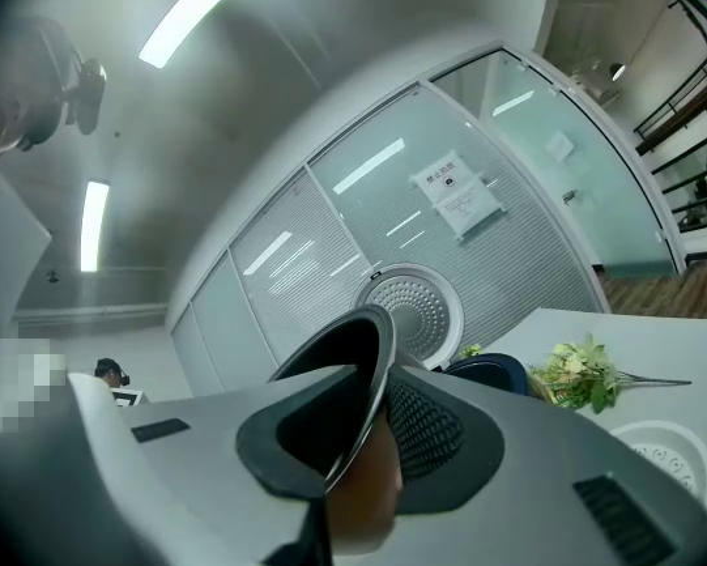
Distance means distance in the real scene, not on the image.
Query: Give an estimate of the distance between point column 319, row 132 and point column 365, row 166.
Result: Roughly 0.56 m.
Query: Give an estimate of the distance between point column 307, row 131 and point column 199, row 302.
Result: Roughly 2.20 m.
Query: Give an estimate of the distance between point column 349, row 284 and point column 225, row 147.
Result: Roughly 2.06 m.
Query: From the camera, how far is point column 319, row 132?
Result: Close to 1.32 m.
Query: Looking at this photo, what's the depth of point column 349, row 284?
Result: Looks like 1.26 m.
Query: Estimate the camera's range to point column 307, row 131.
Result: 1.36 m.
